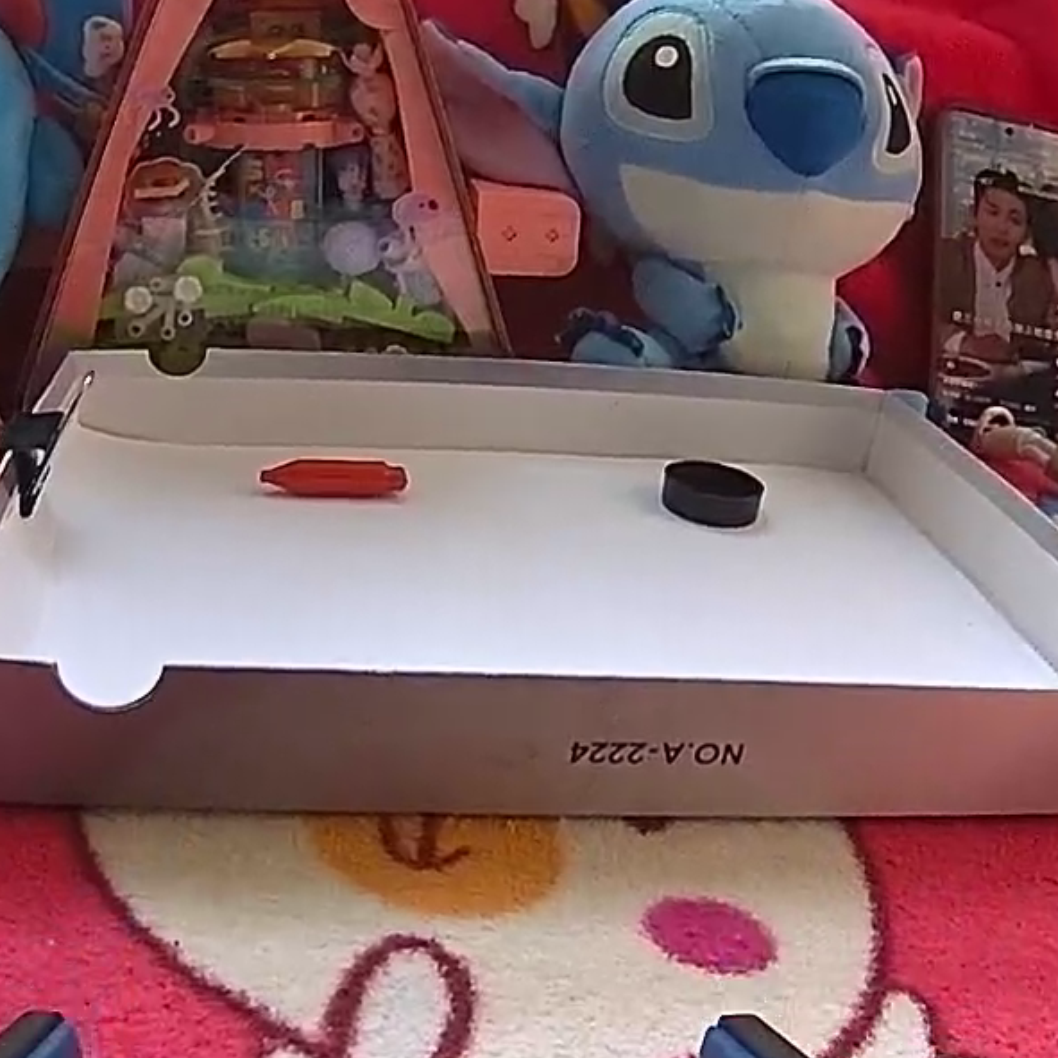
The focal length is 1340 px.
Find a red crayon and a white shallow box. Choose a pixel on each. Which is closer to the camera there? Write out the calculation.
Red crayon: at (312, 477), depth: about 41.1 cm
White shallow box: at (570, 695), depth: about 26.2 cm
Compare the depths: 26.2 < 41.1
Answer: white shallow box
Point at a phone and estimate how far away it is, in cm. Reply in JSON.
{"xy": [1008, 187], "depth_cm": 54.8}
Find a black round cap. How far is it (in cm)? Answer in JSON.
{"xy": [709, 493], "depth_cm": 42.4}
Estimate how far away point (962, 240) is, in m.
0.551
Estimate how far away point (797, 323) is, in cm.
47.8
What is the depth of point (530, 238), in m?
0.483
